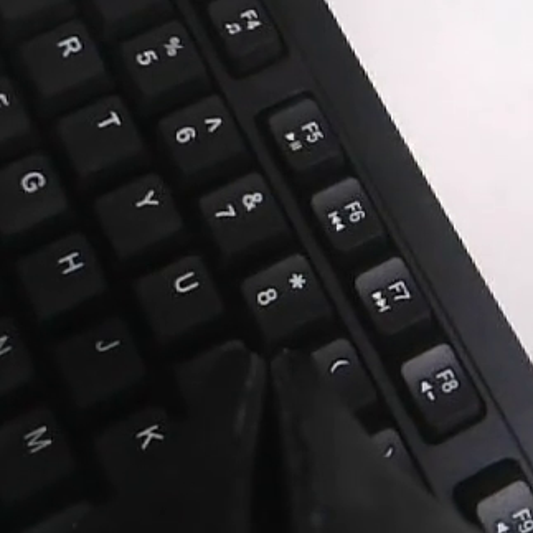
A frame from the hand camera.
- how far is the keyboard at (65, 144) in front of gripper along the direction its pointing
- approx. 2.5 in
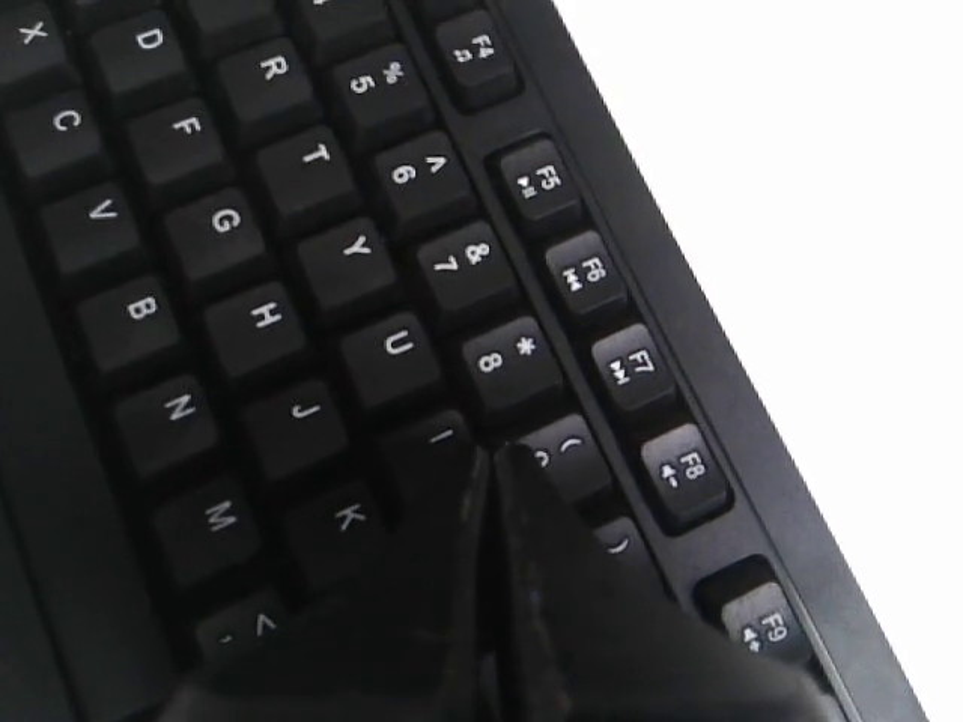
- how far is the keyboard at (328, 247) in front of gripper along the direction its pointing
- approx. 1.1 in
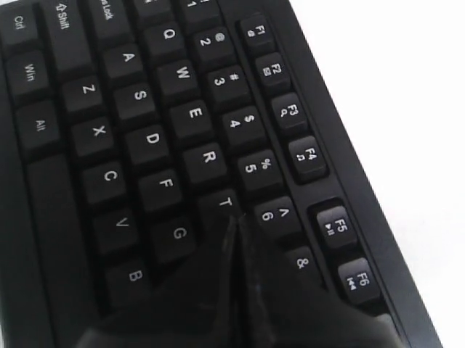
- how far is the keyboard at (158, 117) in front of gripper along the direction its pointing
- approx. 1.6 in
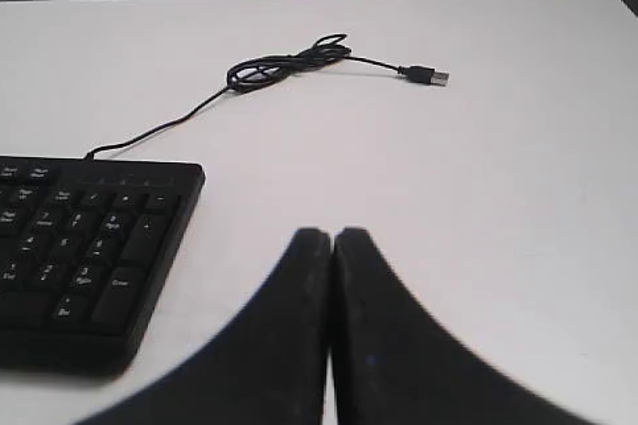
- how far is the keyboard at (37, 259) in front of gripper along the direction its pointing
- approx. 7.4 in
